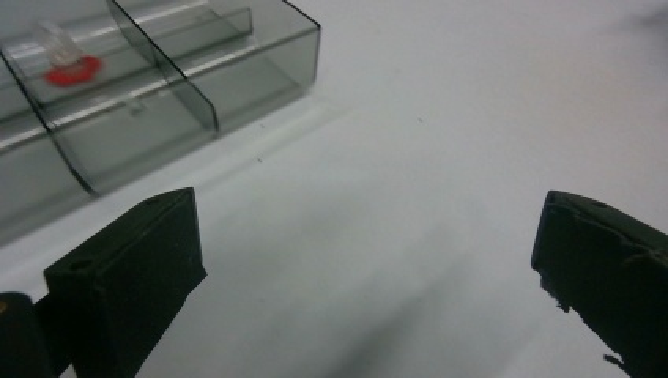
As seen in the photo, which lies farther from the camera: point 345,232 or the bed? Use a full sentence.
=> I can't tell, because I don't see any bed.
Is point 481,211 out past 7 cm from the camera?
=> Yes.
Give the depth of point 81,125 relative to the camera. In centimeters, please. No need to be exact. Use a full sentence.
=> The camera's distance to point 81,125 comes out to 17 cm.
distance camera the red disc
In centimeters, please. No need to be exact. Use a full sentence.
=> The picture puts the red disc at a depth of 19 cm.
